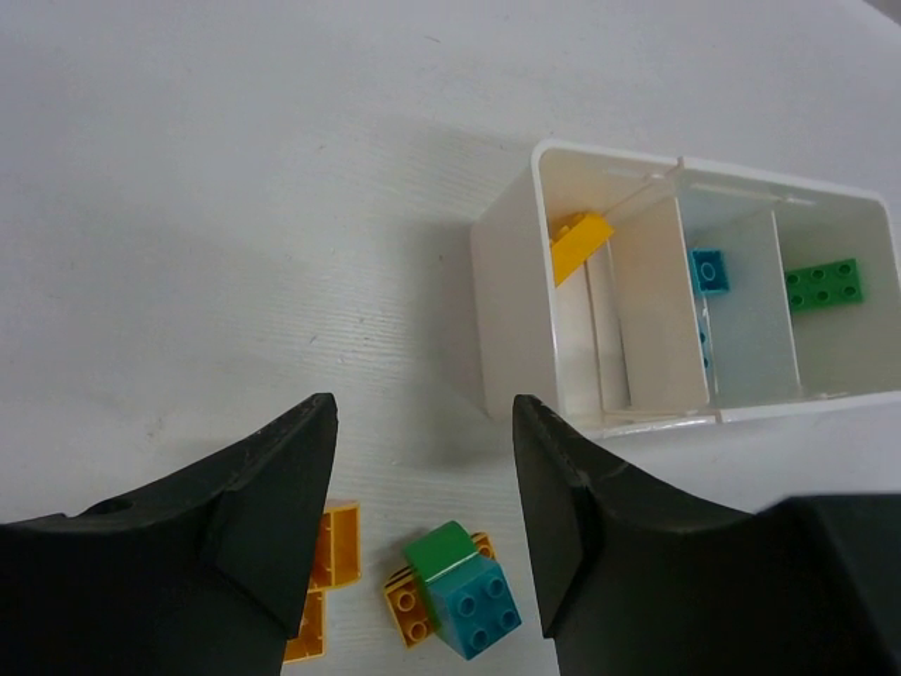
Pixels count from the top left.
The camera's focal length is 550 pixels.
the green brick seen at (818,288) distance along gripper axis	19.9 centimetres
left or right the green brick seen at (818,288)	right
